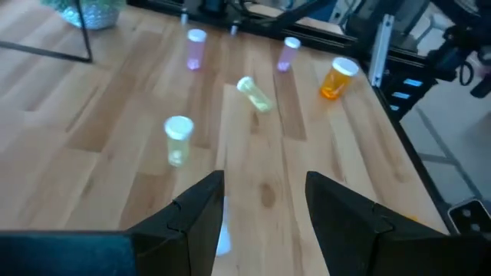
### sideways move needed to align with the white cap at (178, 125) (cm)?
The lateral offset of the white cap at (178, 125) from the gripper fingertips is 8.1 centimetres to the left.

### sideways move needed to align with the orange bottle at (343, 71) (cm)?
The lateral offset of the orange bottle at (343, 71) from the gripper fingertips is 15.1 centimetres to the right.

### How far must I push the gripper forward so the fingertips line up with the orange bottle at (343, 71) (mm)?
Along the tool axis, the orange bottle at (343, 71) sits beyond the tool tip by 338 millimetres.

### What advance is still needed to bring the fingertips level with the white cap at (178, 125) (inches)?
Ignoring sideways offset, the white cap at (178, 125) is ahead of the fingertips along the gripper's pointing direction by 5.8 inches.

